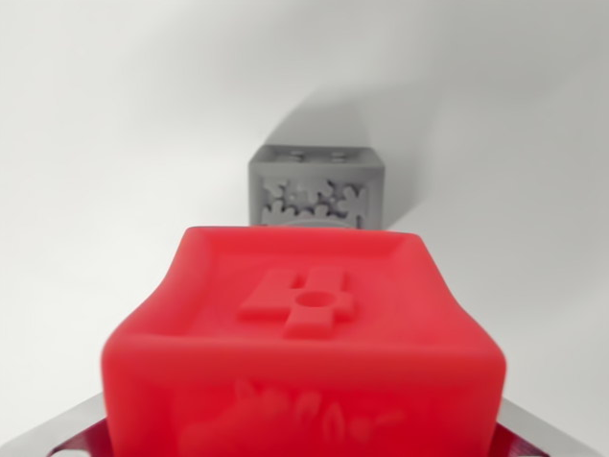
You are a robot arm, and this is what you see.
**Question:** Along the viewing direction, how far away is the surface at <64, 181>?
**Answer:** approx. 251 mm

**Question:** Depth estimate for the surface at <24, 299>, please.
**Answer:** approx. 270 mm

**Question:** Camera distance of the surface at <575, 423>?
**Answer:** approx. 286 mm

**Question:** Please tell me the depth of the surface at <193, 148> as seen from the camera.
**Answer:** approx. 244 mm

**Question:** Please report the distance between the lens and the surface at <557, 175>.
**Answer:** approx. 244 mm

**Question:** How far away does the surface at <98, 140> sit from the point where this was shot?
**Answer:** approx. 244 mm

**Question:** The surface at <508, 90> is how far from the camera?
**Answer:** approx. 232 mm

